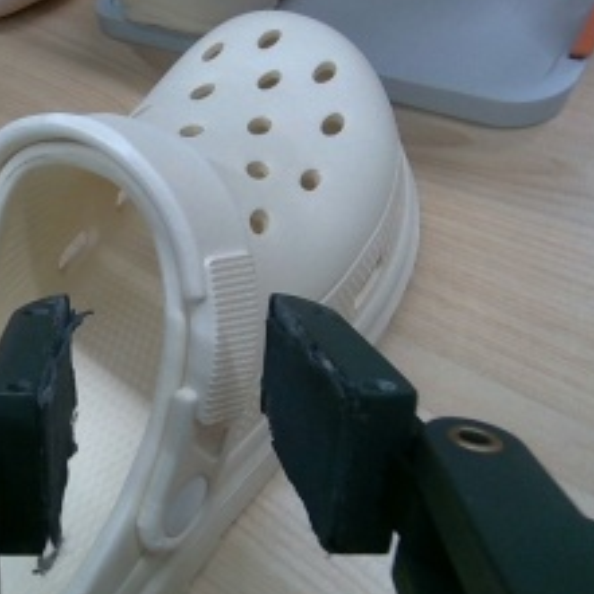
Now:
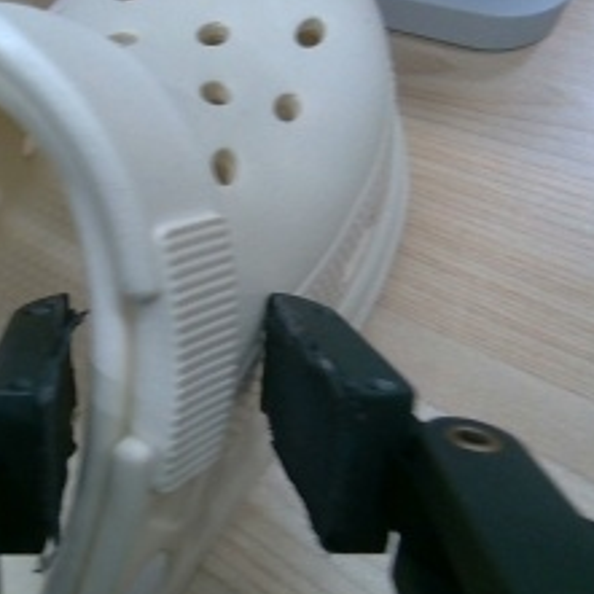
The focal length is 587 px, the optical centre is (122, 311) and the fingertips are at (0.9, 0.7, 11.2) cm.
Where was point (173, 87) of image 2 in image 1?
[226, 166]
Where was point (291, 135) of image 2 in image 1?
[312, 200]
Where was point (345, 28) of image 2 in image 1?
[360, 121]
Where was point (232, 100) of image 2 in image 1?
[269, 175]
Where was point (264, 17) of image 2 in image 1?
[299, 113]
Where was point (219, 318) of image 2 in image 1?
[246, 325]
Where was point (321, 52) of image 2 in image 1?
[339, 139]
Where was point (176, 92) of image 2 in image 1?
[228, 170]
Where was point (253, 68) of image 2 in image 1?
[287, 151]
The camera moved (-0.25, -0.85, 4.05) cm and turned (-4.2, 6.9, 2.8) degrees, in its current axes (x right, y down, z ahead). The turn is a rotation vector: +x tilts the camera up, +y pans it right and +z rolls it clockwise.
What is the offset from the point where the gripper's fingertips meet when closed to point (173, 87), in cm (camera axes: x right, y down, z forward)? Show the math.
Match in image 1: (226, 166)
Lens distortion: small
Corrected for the turn = (226, 166) rotated by (4.2, -6.9, -2.8) degrees = (147, 118)
Shift in y = 118 - 87 = 31 px
Pixels from centre = 118 - 311 = -193 px
Depth = (focal length * move down - pixels from centre * move ahead) / shift = (587 * (-0.85) - (-193) * 4.05) / 31 = (-498.95 - (-781.65)) / 31 = 282.7 / 31 = 9.1 cm
Right of the camera = (x - centre x) * depth / focal length = (173 - 122) * 9.1 / 587 = 0.8 cm
Down from the camera = (y - centre y) * depth / focal length = (87 - 311) * 9.1 / 587 = -3.5 cm
Offset = (right, down, depth) - fingertips = (0.8, -3.5, 9.1) - (0.9, 0.7, 11.2) = (-0.1, -4.2, -2.1) cm
Is that point where the fingertips would close? no
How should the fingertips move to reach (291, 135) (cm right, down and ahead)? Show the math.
Match in image 1: (312, 200)
Lens distortion: small
Corrected for the turn = (312, 200) rotated by (4.2, -6.9, -2.8) degrees = (232, 151)
Shift in x = 232 - 291 = -59 px
Pixels from centre = 232 - 122 = 110 px
Depth = (focal length * move right - pixels from centre * move ahead) / shift = (587 * (-0.25) - 110 * 4.05) / (-59) = (-146.75 - 445.5) / (-59) = -592.25 / (-59) = 10.0 cm
Right of the camera = (x - centre x) * depth / focal length = (291 - 122) * 10.0 / 587 = 2.9 cm
Down from the camera = (y - centre y) * depth / focal length = (135 - 311) * 10.0 / 587 = -3.0 cm
Offset = (right, down, depth) - fingertips = (2.9, -3.0, 10.0) - (0.9, 0.7, 11.2) = (2.0, -3.7, -1.2) cm
Is that point where the fingertips would close? no
